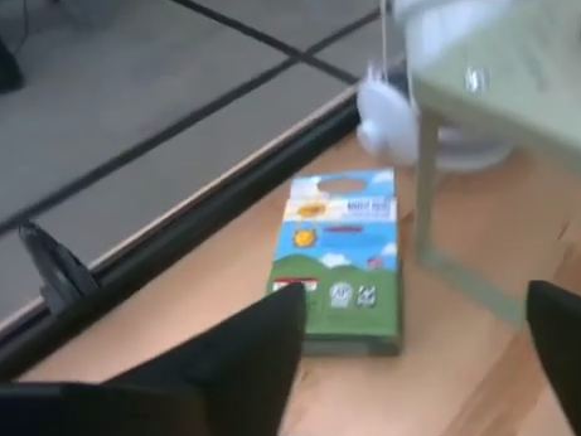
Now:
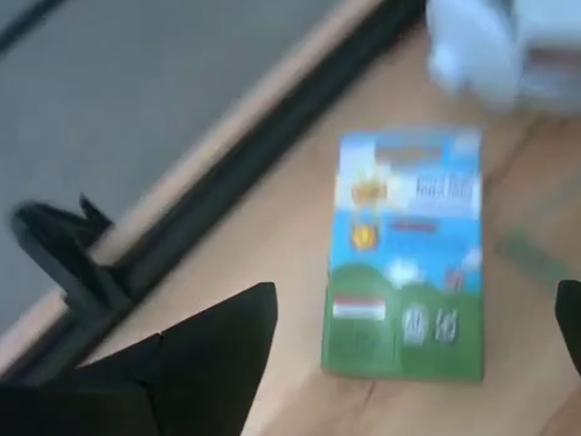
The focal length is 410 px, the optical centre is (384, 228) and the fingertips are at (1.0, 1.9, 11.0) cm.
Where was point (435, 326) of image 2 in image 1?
[358, 295]
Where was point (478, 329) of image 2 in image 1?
[394, 295]
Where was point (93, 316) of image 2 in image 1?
[69, 302]
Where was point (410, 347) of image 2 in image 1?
[335, 309]
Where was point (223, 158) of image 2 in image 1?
[201, 202]
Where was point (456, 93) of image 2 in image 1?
[379, 149]
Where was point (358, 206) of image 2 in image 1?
[302, 218]
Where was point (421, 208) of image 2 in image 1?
[351, 218]
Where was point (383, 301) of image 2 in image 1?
[315, 278]
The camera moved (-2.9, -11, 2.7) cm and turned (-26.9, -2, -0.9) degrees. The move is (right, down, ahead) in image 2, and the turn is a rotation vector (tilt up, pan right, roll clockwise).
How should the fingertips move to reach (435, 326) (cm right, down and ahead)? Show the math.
In image 1: (358, 295)
Lens distortion: small
With the camera's turn undone = (358, 295) rotated by (26.9, 2, 0.9) degrees = (372, 98)
Disparity in y = 98 − 326 = -228 px
Pixels from centre = 98 − 228 = -130 px
Depth = (focal length × move down − pixels from centre × move ahead) ÷ disparity = (410 × (-11) − (-130) × 2.7) ÷ (-228) = (-4510 − (-351)) ÷ (-228) = -4159 ÷ (-228) = 18.2 cm
Right of the camera = (x − centre x) × depth ÷ focal length = (435 − 384) × 18.2 ÷ 410 = 2.3 cm
Down from the camera = (y − centre y) × depth ÷ focal length = (326 − 228) × 18.2 ÷ 410 = 4.4 cm
From the fingertips = (right, down, depth) − fingertips = (2.3, 4.4, 18.2) − (1.0, 1.9, 11.0) = (1.3, 2.5, 7.2) cm
Would the fingertips close on that exact spot? no
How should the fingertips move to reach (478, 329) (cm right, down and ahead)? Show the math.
In image 1: (394, 295)
Lens distortion: small
With the camera's turn undone = (394, 295) rotated by (26.9, 2, 0.9) degrees = (410, 98)
Disparity in y = 98 − 329 = -231 px
Pixels from centre = 98 − 228 = -130 px
Depth = (focal length × move down − pixels from centre × move ahead) ÷ disparity = (410 × (-11) − (-130) × 2.7) ÷ (-231) = (-4510 − (-351)) ÷ (-231) = -4159 ÷ (-231) = 18.0 cm
Right of the camera = (x − centre x) × depth ÷ focal length = (478 − 384) × 18.0 ÷ 410 = 4.1 cm
Down from the camera = (y − centre y) × depth ÷ focal length = (329 − 228) × 18.0 ÷ 410 = 4.4 cm
From the fingertips = (right, down, depth) − fingertips = (4.1, 4.4, 18.0) − (1.0, 1.9, 11.0) = (3.1, 2.5, 7.0) cm
Would the fingertips close on that exact spot? no
